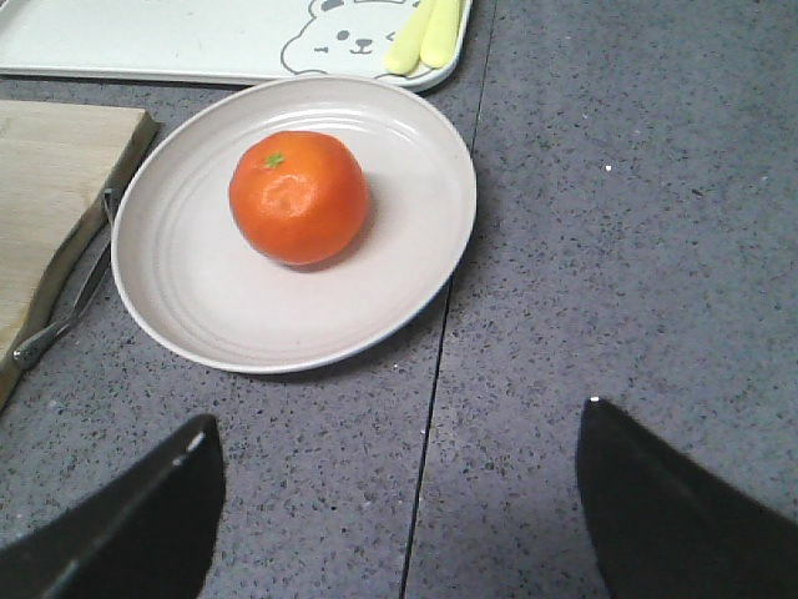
### Suppose you stand behind the camera facing the same way. Which shoulder, right or left, is the white tray @ (247, 43) closer to?
Left.

### As a diptych made by cutting this image in two, which panel shows the part of the white tray @ (247, 43), left or right?
Left.

### To centre the plate @ (228, 308) by extending the frame, which side should I extend, right or left?
Left.

### Would a small leftward shift of the gripper, as seen by the wrist camera, take it toward or away from the orange @ (297, 184)?
Toward.

### Would the plate @ (228, 308) be cut away before the middle if you cropped the photo bit by bit from its left side?
Yes.

